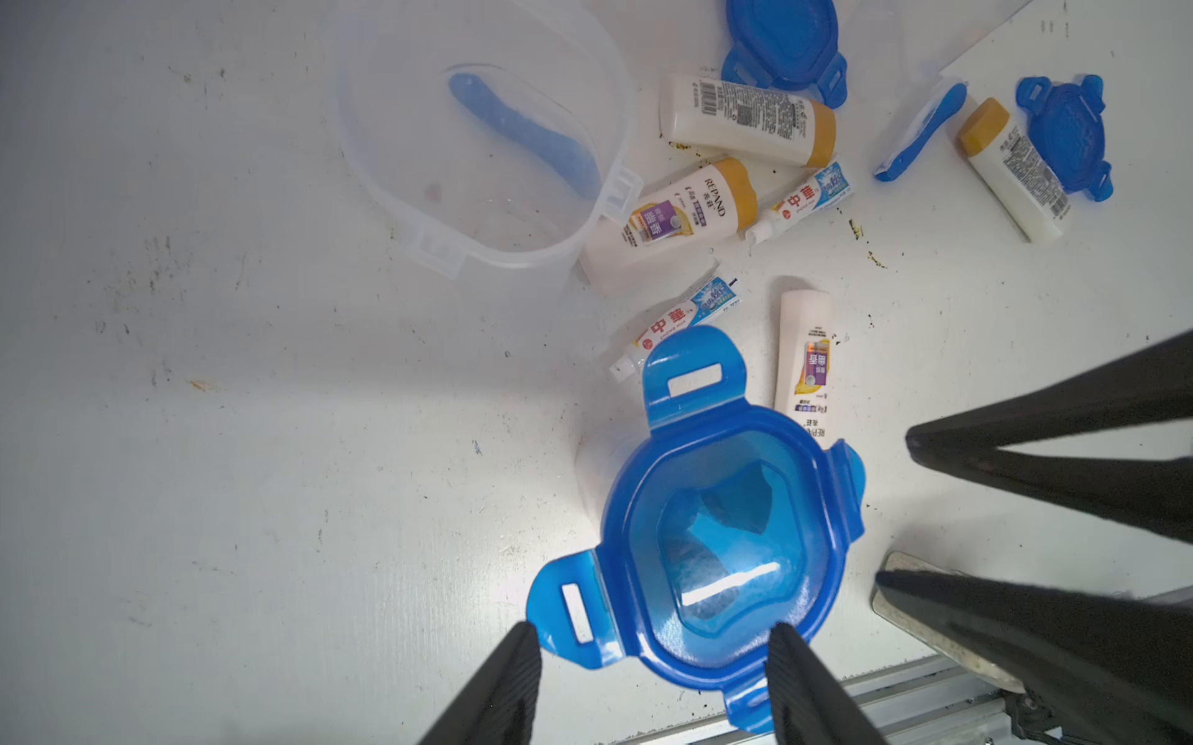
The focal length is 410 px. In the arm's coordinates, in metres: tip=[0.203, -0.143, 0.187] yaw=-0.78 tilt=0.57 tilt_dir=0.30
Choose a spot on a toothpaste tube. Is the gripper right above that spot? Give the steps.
Toothpaste tube: at (826, 187)
Spot straight below the gripper: (599, 573)
Gap right in the image ≈ 0.193 m
Gap up in the image ≈ 0.198 m
Image right, in the arm's axes = (cos(yaw), sin(yaw)) = (cos(-0.78), sin(-0.78)) = (0.711, -0.703)
Image up, in the arm's axes = (-sin(yaw), cos(yaw)) = (0.703, 0.711)
Move = gap right * image right + gap up * image up = 0.193 * (0.711, -0.703) + 0.198 * (0.703, 0.711) = (0.276, 0.005) m
Target = tip + move = (0.203, -0.143) + (0.276, 0.005) = (0.479, -0.138) m
Distance to move = sqrt(0.276^2 + 0.005^2) = 0.276 m
Lined up (within 0.02 m)? 0.276 >= 0.02, so no
